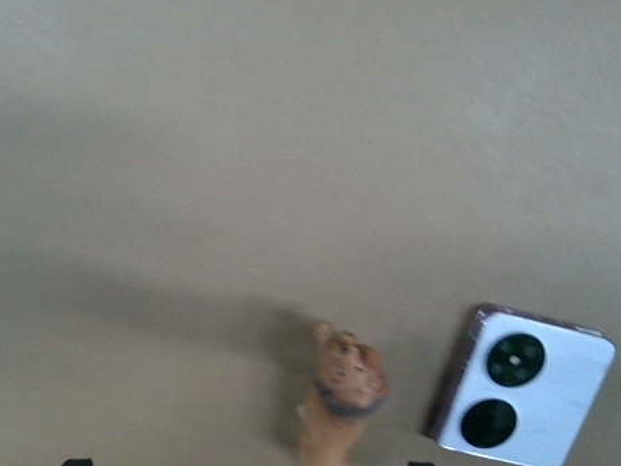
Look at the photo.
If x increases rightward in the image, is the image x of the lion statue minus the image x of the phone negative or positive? Negative.
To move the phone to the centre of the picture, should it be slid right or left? Left.
